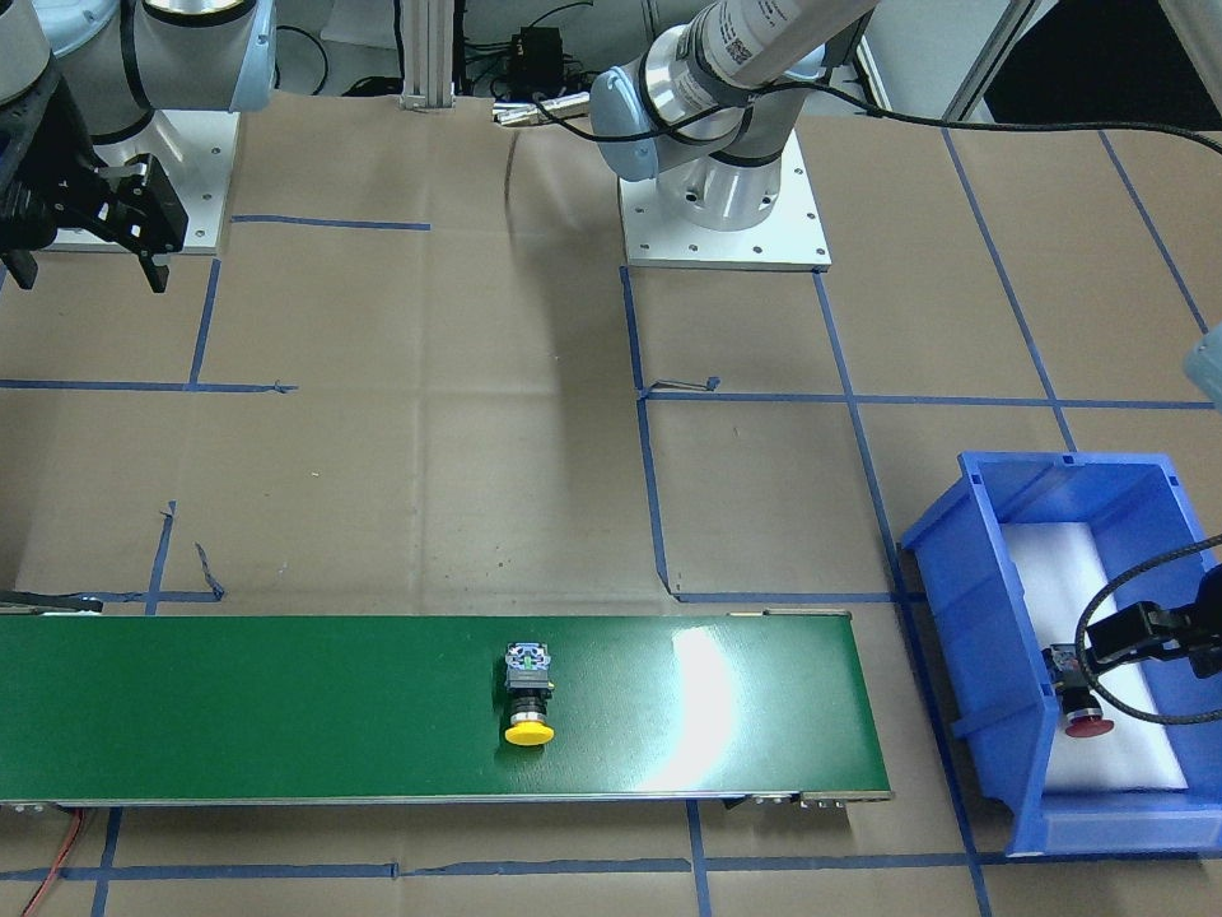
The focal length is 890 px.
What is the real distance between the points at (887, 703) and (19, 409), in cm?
92.0
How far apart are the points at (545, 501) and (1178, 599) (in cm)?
57.4
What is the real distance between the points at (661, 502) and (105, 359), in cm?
62.4
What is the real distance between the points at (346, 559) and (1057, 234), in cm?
99.8
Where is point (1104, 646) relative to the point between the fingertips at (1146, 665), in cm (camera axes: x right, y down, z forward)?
-6.8, -2.6, -4.9
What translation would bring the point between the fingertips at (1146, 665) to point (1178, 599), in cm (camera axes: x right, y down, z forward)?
7.6, -4.4, 6.5
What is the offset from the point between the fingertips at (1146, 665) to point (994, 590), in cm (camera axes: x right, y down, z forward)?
-9.9, -5.5, 4.3
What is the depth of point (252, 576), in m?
0.860
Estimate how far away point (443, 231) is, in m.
1.095
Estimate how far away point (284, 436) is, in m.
0.940
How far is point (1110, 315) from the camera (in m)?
1.082
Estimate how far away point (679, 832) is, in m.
0.763
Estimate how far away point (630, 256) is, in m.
1.082
